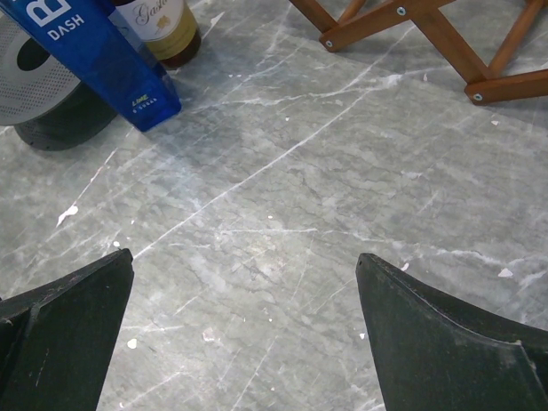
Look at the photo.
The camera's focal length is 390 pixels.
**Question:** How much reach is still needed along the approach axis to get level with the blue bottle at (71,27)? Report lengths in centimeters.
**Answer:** Along where the gripper points, the separation between its tips and the blue bottle at (71,27) is 23.5 centimeters.

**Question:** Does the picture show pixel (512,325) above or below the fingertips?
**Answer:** In the picture, pixel (512,325) is below the fingertips.

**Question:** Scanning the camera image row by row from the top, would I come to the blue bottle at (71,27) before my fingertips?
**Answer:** Yes.

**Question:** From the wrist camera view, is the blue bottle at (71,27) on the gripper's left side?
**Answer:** yes

